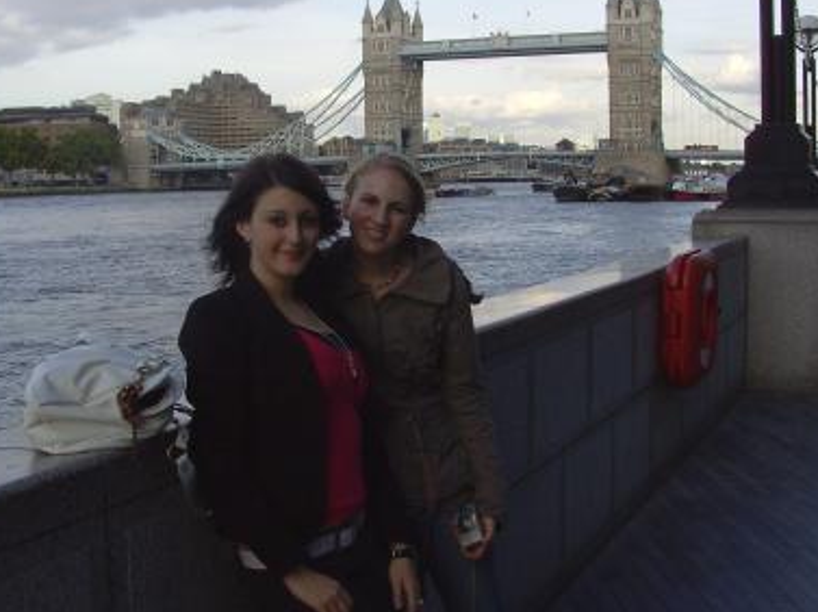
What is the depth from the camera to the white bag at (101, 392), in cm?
147.1
